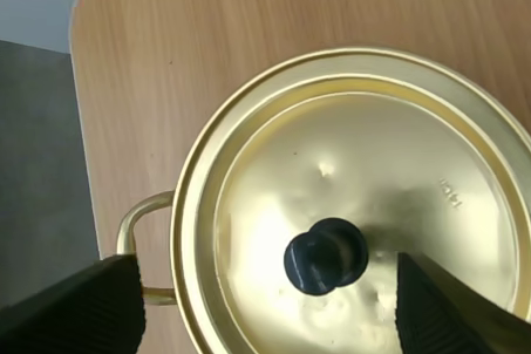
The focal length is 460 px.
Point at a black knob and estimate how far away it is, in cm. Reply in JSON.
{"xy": [326, 257], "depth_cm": 16.2}
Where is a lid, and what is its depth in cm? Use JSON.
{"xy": [378, 140], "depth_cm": 18.6}
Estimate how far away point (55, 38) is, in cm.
44.7
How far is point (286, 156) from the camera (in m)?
0.200
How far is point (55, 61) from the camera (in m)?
1.391
